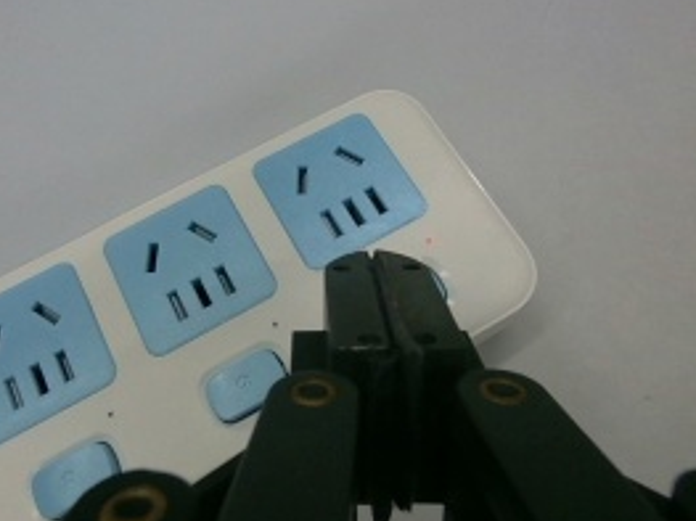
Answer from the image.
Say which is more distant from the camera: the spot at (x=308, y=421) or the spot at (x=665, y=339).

spot at (x=665, y=339)

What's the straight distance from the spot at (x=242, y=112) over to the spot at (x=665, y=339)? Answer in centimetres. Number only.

14.5

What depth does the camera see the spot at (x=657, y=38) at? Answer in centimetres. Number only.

19.9

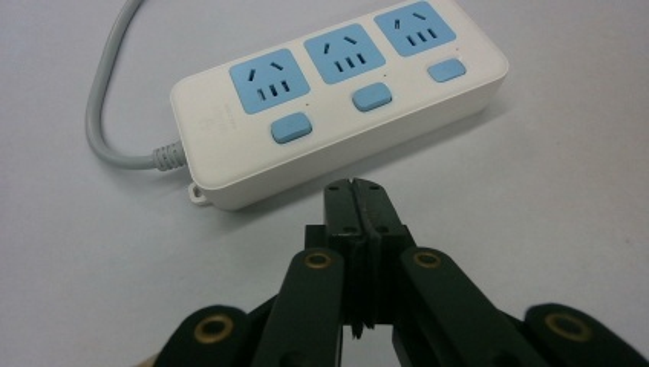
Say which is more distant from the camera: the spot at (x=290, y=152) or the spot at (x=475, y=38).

spot at (x=475, y=38)

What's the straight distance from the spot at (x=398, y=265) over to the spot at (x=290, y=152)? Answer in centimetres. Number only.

9.0

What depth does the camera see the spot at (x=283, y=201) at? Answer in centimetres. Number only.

17.2

